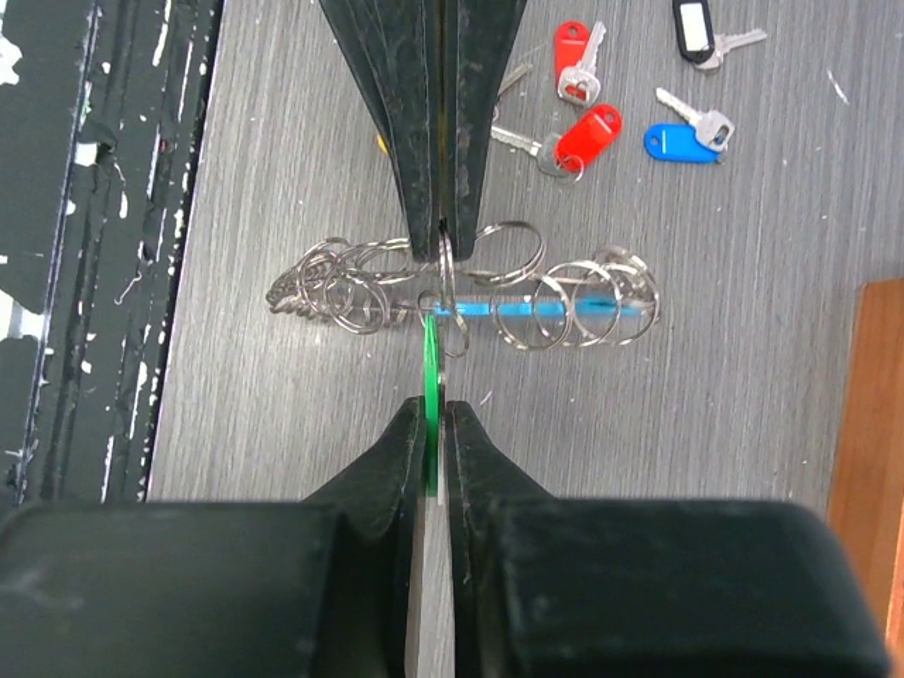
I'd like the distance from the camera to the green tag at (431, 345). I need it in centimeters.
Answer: Roughly 13 cm.
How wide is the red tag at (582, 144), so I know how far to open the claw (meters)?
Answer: 0.02 m wide.
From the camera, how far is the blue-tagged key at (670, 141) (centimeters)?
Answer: Roughly 33 cm.
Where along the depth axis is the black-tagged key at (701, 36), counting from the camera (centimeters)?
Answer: 33 cm, roughly.
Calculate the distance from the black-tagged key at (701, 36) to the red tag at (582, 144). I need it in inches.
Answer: Close to 4 in.
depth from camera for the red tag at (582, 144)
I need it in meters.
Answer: Estimated at 0.32 m.
